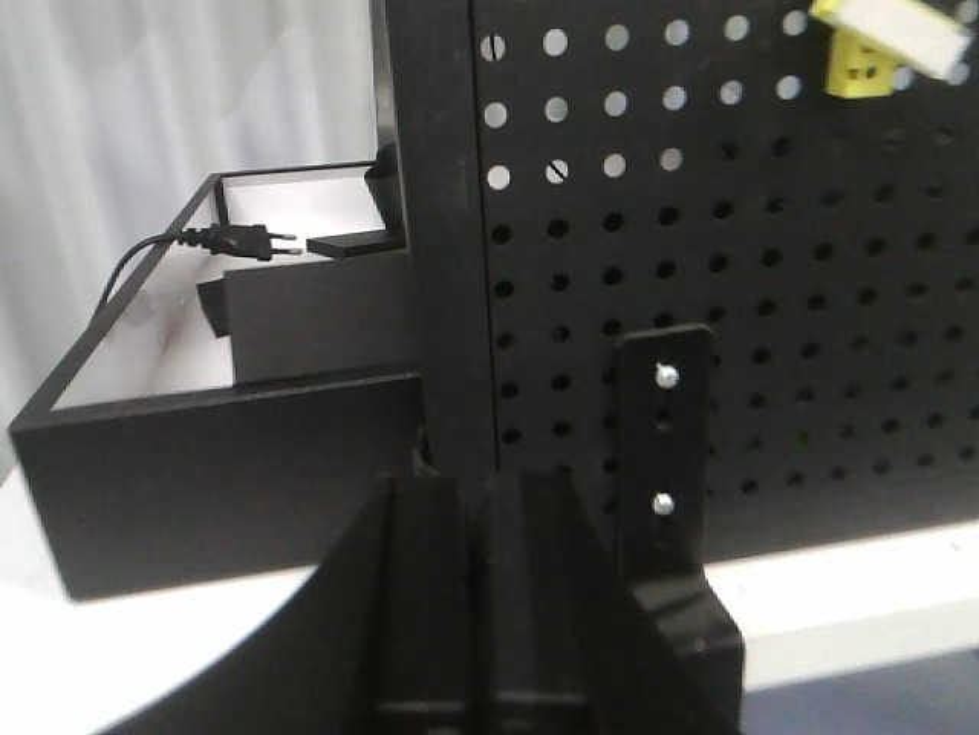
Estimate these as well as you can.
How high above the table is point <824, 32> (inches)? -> 6.9
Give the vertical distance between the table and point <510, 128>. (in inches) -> 6.2
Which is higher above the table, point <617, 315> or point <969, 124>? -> point <969, 124>
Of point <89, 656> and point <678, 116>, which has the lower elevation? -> point <89, 656>
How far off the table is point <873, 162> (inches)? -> 5.5
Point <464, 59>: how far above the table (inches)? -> 6.9
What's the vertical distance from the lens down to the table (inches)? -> 7.8
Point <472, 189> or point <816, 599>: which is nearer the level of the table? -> point <816, 599>
